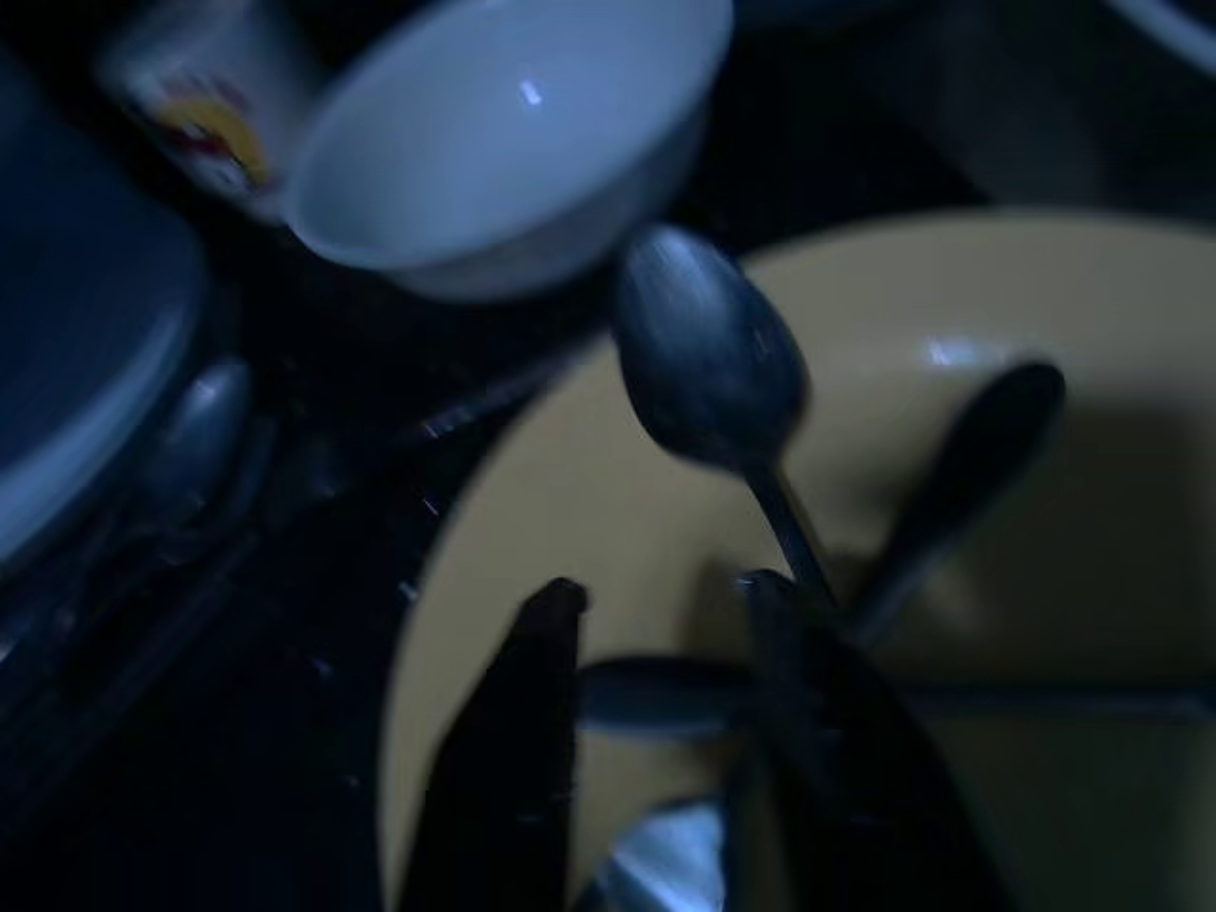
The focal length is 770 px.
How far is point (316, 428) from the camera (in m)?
0.256
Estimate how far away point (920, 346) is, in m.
0.175
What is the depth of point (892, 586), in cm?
15.3
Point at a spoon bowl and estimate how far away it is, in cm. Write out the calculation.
Pixel: (709, 371)
Endpoints: (620, 272), (782, 445)
Span in pixels = √((782 − 620)² + (445 − 272)²) = 237 px
True span ≈ 4.7 cm
Depth = focal length × true span ÷ span in pixels = 770 × 4.7 ÷ 237 = 15.3 cm
